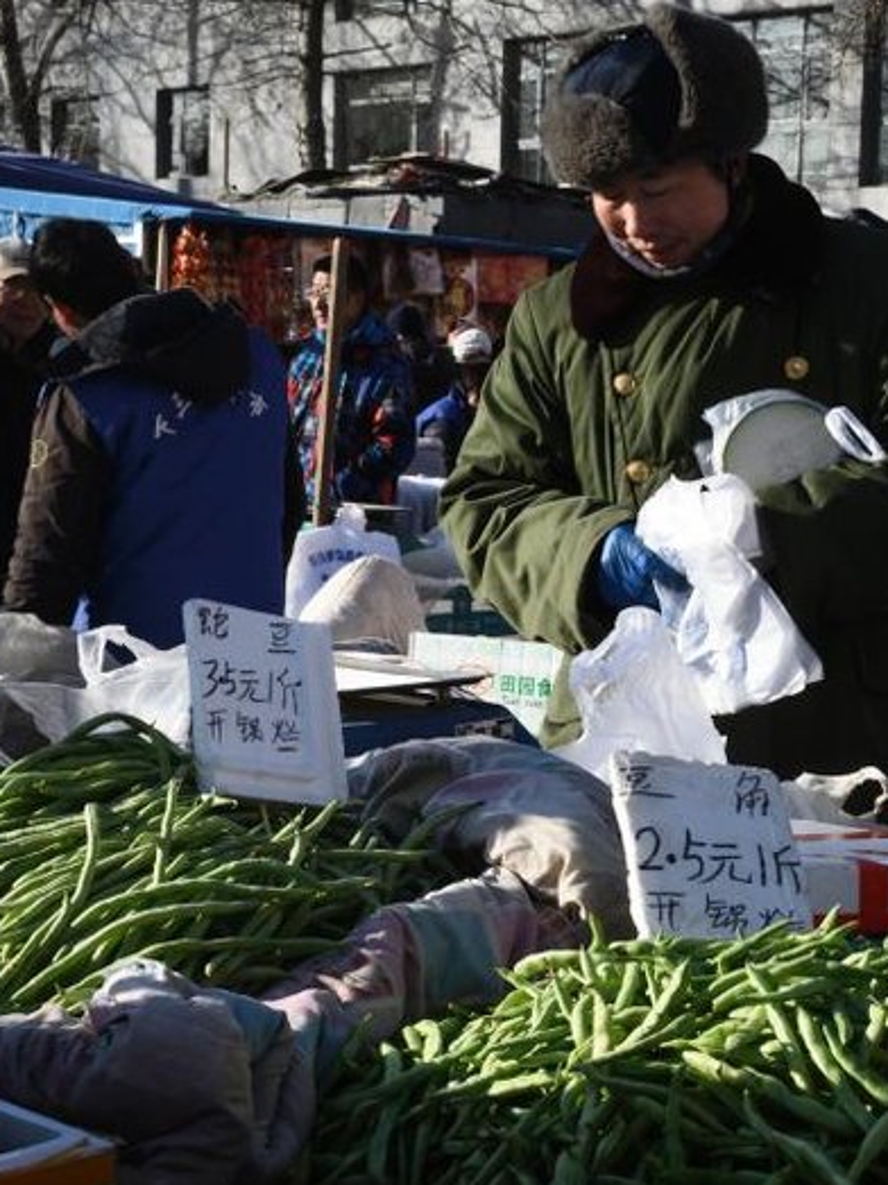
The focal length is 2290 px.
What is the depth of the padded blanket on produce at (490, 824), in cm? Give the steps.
Endpoints: (350, 766), (630, 906)
True size ≈ 38.5 cm
Size in the image = √((630 − 350)² + (906 − 766)²) = 313 px
Depth = focal length × true size / size in the image = 2290 × 38.5 / 313 = 281.7 cm
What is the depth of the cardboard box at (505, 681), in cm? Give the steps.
Endpoints: (418, 631), (550, 712)
True size ≈ 35.0 cm
Size in the image = √((550 − 418)² + (712 − 631)²) = 155 px
Depth = focal length × true size / size in the image = 2290 × 35.0 / 155 = 517.1 cm
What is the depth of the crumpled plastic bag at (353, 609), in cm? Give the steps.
Endpoints: (297, 613), (425, 613)
True size ≈ 30.6 cm
Size in the image = 425 − 297 = 128 px
Depth = focal length × true size / size in the image = 2290 × 30.6 / 128 = 547.5 cm
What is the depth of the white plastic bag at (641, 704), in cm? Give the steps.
Endpoints: (571, 661), (725, 762)
True size ≈ 24.8 cm
Size in the image = √((725 − 571)² + (762 − 661)²) = 184 px
Depth = focal length × true size / size in the image = 2290 × 24.8 / 184 = 308.7 cm
